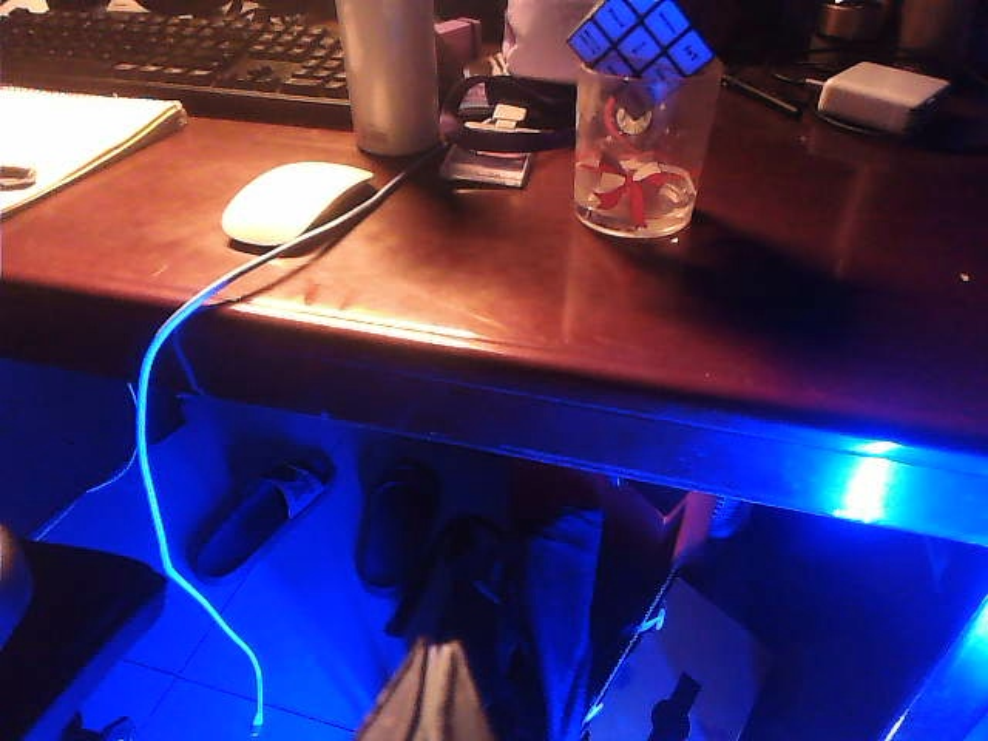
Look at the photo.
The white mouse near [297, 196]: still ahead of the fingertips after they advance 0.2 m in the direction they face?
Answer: Yes.
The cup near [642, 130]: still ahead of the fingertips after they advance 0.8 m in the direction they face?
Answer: No.
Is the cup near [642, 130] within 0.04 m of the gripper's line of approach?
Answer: No.
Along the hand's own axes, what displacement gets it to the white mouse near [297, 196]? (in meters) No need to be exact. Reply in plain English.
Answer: The fingertips will meet the white mouse near [297, 196] after a gripper-frame move of 0.12 m left, 0.04 m down and 0.37 m forward.
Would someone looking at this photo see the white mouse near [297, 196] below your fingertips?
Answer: No.
